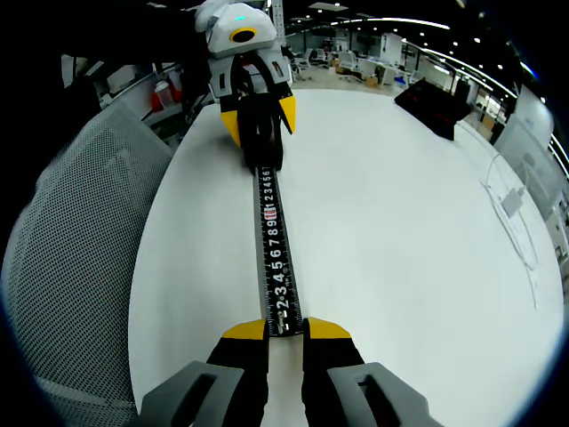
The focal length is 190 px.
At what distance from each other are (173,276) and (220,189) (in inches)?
4.38

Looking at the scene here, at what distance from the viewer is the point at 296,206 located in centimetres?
18.6

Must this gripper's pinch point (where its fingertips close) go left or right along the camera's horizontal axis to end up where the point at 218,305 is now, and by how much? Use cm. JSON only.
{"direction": "left", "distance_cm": 5.7}

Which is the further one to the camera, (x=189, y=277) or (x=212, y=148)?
(x=212, y=148)

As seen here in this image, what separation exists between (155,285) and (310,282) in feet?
0.474

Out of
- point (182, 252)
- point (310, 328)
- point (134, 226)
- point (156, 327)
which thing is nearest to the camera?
point (310, 328)

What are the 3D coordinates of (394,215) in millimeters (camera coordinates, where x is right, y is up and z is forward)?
(115, 11, 175)

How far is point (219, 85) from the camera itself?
173 mm

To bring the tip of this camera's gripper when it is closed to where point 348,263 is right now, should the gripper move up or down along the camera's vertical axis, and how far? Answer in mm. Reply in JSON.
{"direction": "up", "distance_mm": 31}

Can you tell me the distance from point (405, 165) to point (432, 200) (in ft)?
0.229

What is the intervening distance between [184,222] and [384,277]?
203mm

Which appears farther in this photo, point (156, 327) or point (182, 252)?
point (182, 252)

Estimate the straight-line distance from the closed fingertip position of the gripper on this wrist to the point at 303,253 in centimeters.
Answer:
5.1

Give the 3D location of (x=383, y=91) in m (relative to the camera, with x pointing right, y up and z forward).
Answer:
(1.780, 2.450, 2.410)

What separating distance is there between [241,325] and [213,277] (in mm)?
69

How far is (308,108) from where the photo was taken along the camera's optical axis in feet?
1.101

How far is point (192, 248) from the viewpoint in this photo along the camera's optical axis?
164 millimetres

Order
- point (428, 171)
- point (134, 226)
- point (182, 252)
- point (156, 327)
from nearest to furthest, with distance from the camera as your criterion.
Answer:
point (156, 327), point (182, 252), point (134, 226), point (428, 171)

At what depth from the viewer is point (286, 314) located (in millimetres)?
117

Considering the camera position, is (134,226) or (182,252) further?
(134,226)

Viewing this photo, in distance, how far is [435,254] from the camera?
0.146 meters

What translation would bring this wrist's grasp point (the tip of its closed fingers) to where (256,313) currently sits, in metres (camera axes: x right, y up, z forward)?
(-0.026, -0.004, 0.005)

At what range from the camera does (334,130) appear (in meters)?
0.275

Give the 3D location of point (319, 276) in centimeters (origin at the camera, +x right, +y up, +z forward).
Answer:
(2.7, -4.0, 14.5)

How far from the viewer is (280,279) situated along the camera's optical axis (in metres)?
0.133

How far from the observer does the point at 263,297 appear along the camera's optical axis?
0.137m

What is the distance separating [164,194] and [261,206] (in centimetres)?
14.9
